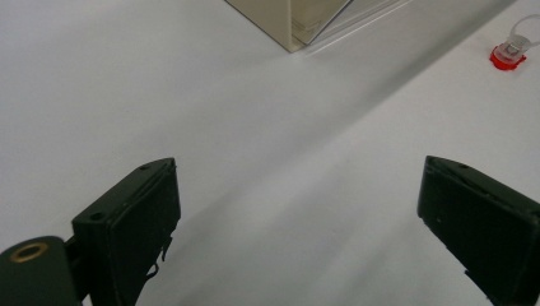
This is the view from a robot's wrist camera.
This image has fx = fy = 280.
Find the cap. Give the pixel, then the depth in centimetres.
=> (507,54), 19 cm
In this picture, how far from the camera is pixel (506,181) (centimetres)? Roughly is fine.
=> About 14 cm.
Could you estimate how far pixel (320,223) is from the camera (centimetres)? Roughly is fine.
=> Around 13 cm.
